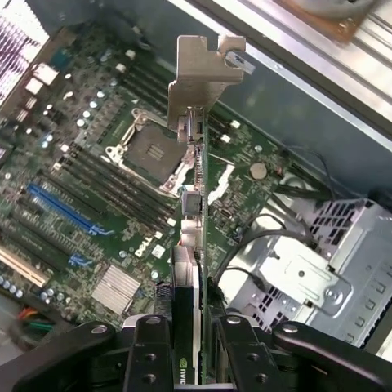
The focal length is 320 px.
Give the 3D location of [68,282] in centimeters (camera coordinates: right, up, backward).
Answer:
(-14.9, -10.1, -36.5)

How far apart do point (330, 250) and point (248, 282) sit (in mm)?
113

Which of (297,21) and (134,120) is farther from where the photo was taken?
(297,21)

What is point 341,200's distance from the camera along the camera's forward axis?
0.38 metres

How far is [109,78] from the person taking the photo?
1.251 ft

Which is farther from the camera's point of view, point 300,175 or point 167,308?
point 300,175

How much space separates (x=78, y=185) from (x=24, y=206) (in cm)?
6.9

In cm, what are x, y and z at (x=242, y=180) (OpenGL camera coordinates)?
(5.4, 1.9, -39.0)

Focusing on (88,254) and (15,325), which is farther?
(88,254)

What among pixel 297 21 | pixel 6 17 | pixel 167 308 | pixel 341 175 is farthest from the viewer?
pixel 297 21

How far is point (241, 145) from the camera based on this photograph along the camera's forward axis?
1.288 ft

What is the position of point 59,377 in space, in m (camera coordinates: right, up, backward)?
(-0.036, -0.047, -0.080)

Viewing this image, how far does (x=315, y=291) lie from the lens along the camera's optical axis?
30.9cm

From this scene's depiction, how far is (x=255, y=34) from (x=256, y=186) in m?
0.19

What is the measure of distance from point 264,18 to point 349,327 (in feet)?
1.25

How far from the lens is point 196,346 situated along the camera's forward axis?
12.9 centimetres

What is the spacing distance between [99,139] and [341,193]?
30.0 cm

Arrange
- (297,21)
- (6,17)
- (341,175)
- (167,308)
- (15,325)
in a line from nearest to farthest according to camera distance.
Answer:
1. (167,308)
2. (6,17)
3. (15,325)
4. (341,175)
5. (297,21)

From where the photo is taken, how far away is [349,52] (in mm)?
438

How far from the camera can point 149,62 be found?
0.38m

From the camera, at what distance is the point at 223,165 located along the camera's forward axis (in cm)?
38.7

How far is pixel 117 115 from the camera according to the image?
14.94 inches

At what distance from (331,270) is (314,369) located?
9.58 inches
